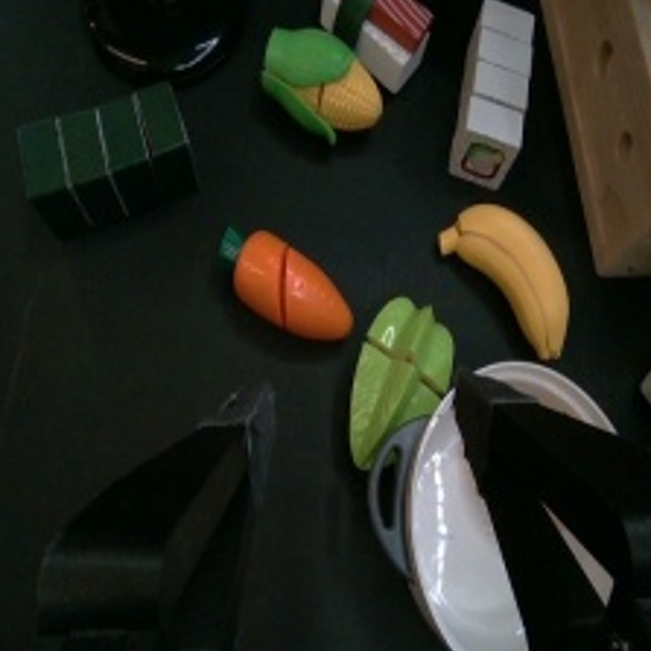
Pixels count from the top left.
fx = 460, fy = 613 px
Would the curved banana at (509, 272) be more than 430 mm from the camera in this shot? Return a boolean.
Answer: False
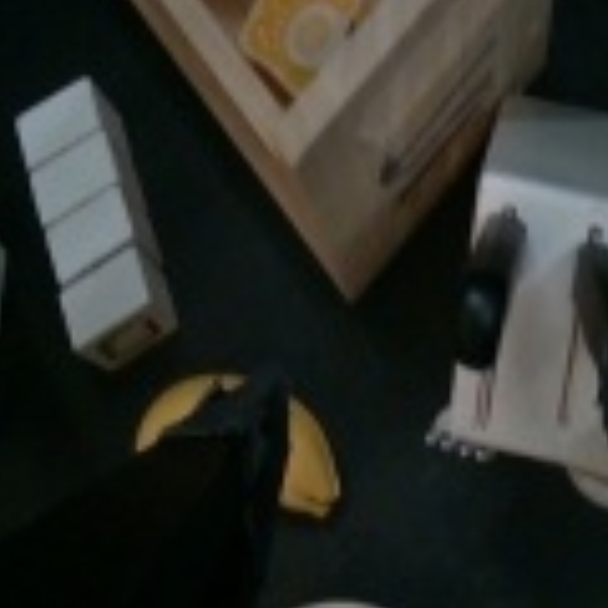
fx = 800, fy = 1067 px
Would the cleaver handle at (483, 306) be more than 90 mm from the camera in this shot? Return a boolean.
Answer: True
